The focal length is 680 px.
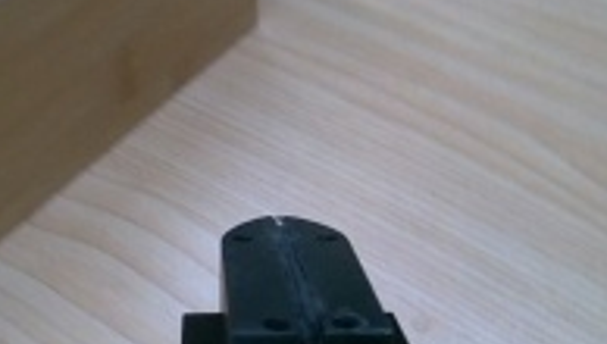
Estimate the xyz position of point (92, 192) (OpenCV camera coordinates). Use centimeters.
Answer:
(-7.1, 0.7, 22.1)

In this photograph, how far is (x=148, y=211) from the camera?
0.710 feet

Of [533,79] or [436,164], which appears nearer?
[436,164]

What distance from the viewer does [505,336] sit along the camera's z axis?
19.1cm

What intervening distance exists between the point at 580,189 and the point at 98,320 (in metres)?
0.155

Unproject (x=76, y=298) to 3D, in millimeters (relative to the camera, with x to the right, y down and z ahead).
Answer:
(-67, 38, 194)

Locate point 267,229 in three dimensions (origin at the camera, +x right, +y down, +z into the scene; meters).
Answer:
(-0.006, 0.010, 0.112)

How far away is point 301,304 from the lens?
83 mm

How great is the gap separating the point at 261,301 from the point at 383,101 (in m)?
0.177

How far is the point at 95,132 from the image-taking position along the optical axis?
0.223m

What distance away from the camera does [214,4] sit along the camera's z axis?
25.0 cm

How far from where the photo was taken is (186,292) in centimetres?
19.7

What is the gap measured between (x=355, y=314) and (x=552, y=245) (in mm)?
148

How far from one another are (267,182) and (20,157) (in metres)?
0.079

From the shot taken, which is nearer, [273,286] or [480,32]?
[273,286]

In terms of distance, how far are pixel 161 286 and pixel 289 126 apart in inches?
3.02

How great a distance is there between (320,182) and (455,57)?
0.266 feet

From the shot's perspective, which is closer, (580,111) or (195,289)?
(195,289)

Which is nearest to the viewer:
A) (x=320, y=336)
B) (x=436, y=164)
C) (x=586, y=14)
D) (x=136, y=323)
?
(x=320, y=336)

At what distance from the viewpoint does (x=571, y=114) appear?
250 millimetres

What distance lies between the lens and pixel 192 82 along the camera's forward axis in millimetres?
257

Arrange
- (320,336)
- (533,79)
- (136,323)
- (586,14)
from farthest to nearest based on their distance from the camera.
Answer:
(586,14) → (533,79) → (136,323) → (320,336)

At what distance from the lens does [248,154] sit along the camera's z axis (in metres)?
0.234
